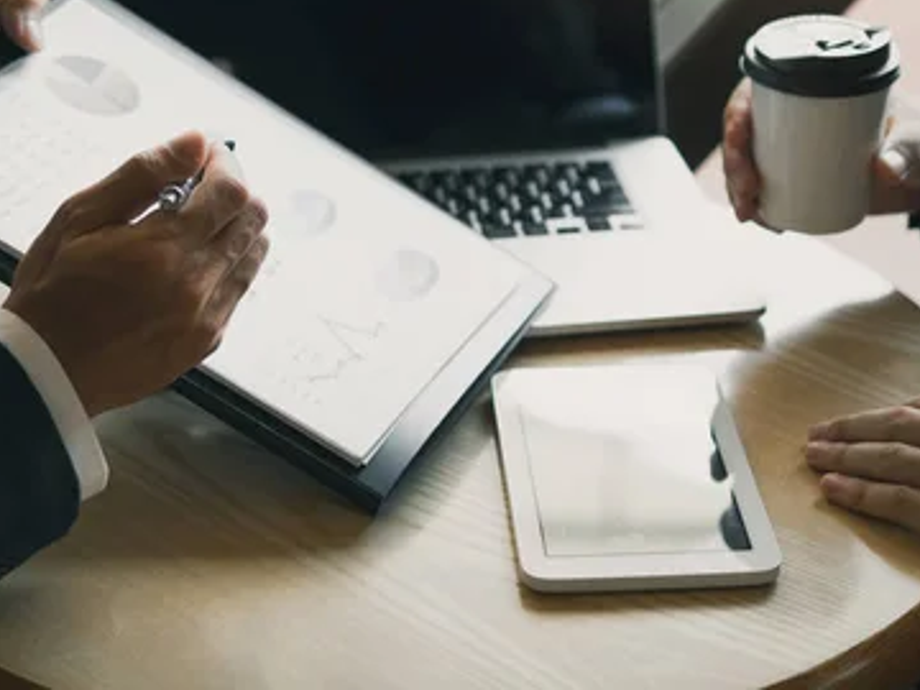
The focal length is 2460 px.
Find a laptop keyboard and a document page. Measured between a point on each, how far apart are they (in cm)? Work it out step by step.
Laptop keyboard: pixel (530, 198), depth ≈ 132.5 cm
Document page: pixel (320, 198), depth ≈ 121.0 cm
Difference across the image ≈ 10.7 cm
Depth difference = 132.5 - 121.0 = 11.5 cm
Total distance = √(difference across the image² + depth difference²) = √(10.7² + 11.5²) = 15.7 cm
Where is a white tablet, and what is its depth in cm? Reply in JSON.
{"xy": [629, 479], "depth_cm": 109.0}
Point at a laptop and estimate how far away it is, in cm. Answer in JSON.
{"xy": [433, 6], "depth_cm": 138.7}
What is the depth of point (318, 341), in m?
1.125
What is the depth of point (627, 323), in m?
1.205
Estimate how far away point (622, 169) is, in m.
1.358
